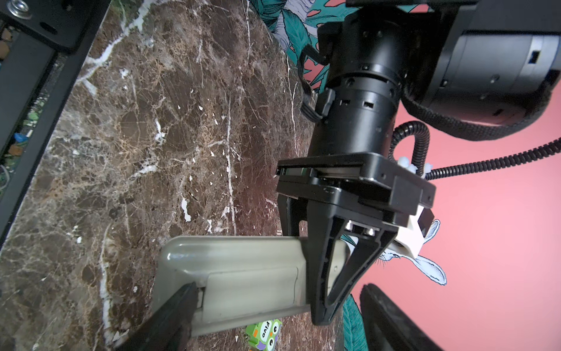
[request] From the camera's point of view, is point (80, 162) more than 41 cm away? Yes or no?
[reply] no
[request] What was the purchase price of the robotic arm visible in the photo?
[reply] The purchase price of the robotic arm cannot be determined from the photo.
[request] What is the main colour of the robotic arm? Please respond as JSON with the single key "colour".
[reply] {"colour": "black"}
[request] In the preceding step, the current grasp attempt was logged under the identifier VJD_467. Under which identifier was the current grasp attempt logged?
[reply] VJD_467
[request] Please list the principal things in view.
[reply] Robotic arm, pale rectangular object, marbled surface, patterned backdrop, cables
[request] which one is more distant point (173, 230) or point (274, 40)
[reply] point (274, 40)
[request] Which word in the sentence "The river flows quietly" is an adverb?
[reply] The adverb in that sentence is "quietly".
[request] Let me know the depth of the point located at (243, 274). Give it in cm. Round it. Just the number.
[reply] 11
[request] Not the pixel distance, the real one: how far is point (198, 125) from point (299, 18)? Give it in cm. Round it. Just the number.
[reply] 46
